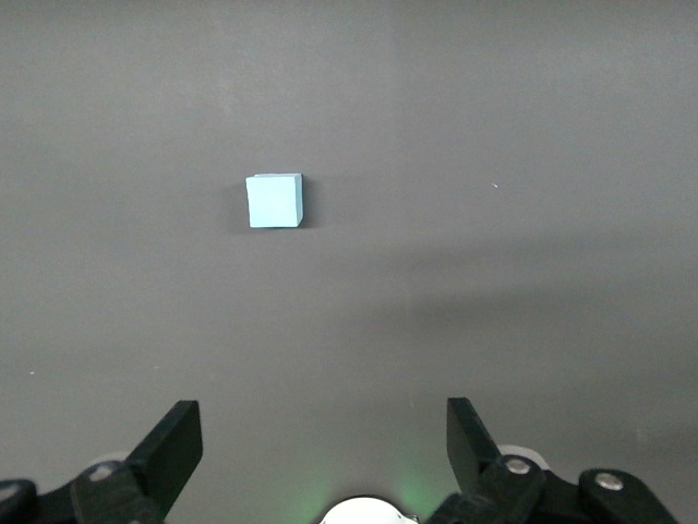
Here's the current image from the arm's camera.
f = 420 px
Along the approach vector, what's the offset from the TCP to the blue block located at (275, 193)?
34.7 centimeters
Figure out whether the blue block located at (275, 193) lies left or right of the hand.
left
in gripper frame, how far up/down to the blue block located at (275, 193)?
up 11.8 centimeters
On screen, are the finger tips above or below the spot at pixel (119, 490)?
above
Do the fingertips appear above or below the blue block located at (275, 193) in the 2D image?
below
